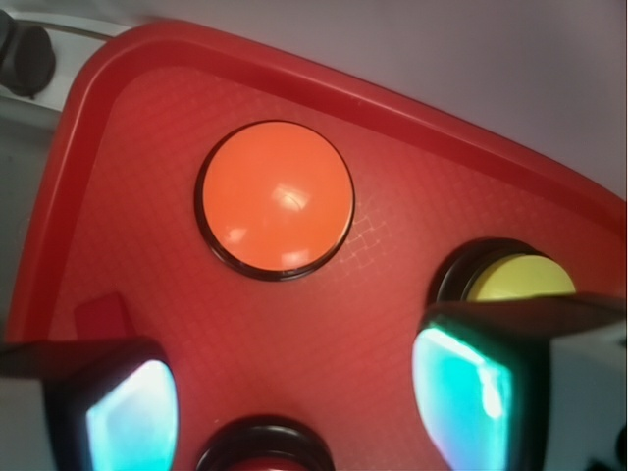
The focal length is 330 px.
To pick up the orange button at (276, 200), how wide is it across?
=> 7.3 cm, roughly.
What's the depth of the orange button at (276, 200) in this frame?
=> 15.2 cm or so.
